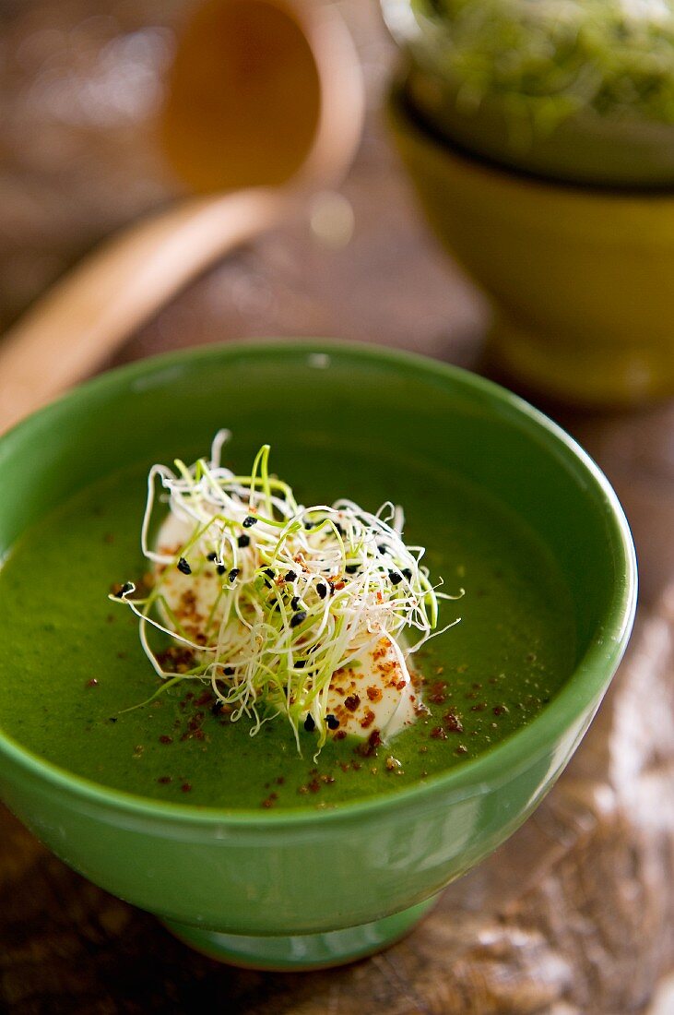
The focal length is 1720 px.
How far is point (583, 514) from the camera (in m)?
0.33
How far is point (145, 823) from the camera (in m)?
0.27
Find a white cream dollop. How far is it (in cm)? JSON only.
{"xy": [348, 687], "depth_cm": 31.7}
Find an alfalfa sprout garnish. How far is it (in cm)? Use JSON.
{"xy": [275, 589], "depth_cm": 32.0}
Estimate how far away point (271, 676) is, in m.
0.31
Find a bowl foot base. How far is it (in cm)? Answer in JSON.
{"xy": [301, 942], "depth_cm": 32.6}
